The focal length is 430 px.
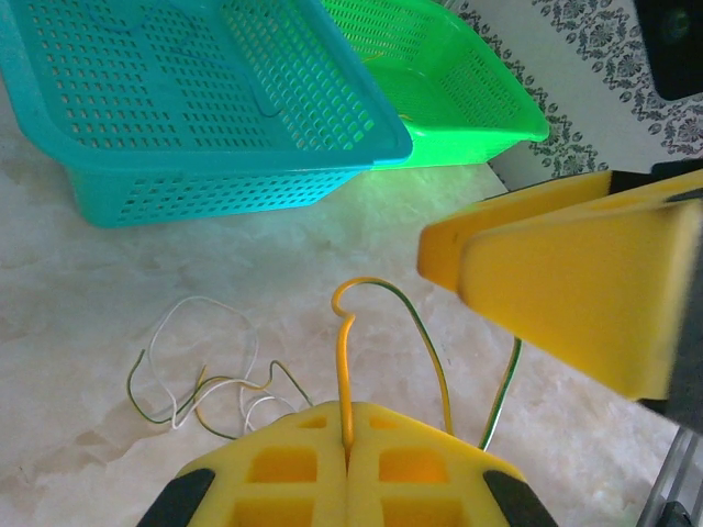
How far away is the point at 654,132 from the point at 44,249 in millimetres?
696

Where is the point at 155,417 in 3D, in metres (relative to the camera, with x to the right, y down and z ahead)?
(-0.109, 0.087, 0.247)

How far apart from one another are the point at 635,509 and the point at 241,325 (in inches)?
16.46

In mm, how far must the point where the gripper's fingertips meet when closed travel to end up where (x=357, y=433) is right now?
18

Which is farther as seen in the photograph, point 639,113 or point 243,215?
point 639,113

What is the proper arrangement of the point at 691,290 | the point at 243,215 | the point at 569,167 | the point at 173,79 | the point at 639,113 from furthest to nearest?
1. the point at 569,167
2. the point at 639,113
3. the point at 173,79
4. the point at 243,215
5. the point at 691,290

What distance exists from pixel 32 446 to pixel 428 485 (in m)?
0.23

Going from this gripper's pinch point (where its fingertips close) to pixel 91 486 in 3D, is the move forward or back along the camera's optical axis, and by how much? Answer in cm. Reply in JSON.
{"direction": "forward", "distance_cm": 12.2}

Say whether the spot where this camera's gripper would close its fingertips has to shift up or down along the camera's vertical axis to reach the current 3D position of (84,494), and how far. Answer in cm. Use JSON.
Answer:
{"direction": "down", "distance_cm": 7.9}

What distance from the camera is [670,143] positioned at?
562 millimetres

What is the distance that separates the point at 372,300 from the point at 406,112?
1.097 feet

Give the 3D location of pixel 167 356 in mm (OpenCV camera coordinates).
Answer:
(-110, 56, 269)

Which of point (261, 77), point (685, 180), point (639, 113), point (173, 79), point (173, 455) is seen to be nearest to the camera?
point (685, 180)

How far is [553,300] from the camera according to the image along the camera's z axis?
0.254 ft

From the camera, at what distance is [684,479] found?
1.586 ft

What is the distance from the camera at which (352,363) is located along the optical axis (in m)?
0.34

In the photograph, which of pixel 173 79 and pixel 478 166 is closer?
pixel 173 79

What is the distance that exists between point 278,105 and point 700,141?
0.53 metres

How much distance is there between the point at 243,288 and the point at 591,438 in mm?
384

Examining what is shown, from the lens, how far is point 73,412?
0.23 m

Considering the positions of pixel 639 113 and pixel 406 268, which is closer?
pixel 406 268

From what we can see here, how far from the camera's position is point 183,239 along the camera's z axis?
0.32 metres

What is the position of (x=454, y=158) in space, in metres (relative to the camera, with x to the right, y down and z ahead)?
(0.142, -0.140, 0.556)

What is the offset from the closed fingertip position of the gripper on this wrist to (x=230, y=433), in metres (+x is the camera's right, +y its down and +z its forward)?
(-0.071, 0.068, 0.170)

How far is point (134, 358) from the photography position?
25.8cm

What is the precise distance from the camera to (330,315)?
35.2 centimetres

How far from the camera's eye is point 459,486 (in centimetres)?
6.1
